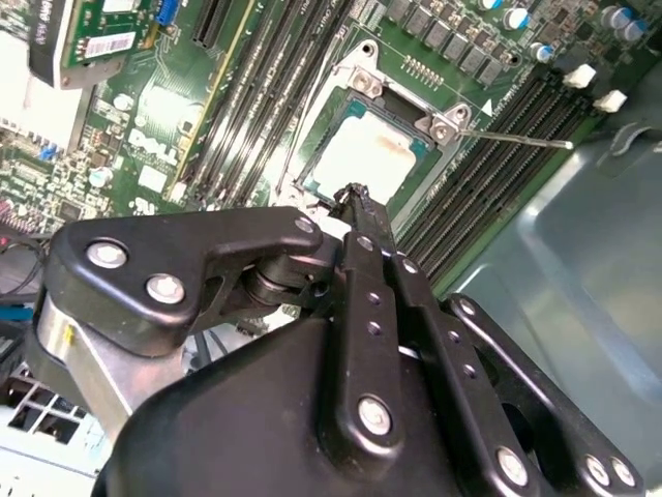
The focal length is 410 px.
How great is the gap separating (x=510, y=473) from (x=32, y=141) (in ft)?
0.85

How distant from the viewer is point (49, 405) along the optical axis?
9.49 inches

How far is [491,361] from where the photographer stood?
112 mm

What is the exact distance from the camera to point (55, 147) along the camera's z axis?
0.702ft

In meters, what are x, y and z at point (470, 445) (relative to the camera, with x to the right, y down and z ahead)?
(0.024, 0.034, 0.070)

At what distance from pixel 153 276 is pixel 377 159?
0.16m

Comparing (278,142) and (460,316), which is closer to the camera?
(460,316)

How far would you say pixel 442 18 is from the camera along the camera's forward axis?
0.602 ft

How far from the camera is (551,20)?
0.603ft

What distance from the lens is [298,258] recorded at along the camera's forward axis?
112mm

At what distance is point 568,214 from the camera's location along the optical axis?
0.668 feet

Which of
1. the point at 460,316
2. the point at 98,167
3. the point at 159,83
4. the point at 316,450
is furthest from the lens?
the point at 98,167

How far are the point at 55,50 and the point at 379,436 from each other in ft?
0.49

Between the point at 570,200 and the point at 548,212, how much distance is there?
13 millimetres

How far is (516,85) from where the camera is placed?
0.20 meters

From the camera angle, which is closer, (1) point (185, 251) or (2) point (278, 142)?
(1) point (185, 251)

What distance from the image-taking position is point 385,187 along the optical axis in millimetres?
218

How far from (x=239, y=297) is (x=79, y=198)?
0.18 meters

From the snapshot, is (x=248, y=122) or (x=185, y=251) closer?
(x=185, y=251)

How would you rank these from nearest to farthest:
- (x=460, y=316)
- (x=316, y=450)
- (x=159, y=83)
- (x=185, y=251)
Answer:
(x=316, y=450)
(x=185, y=251)
(x=460, y=316)
(x=159, y=83)

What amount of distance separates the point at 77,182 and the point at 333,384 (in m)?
0.22

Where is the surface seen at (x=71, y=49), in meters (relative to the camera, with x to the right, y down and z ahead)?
(-0.083, -0.063, 0.130)

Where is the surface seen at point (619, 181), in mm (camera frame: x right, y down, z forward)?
(132, -29, 185)
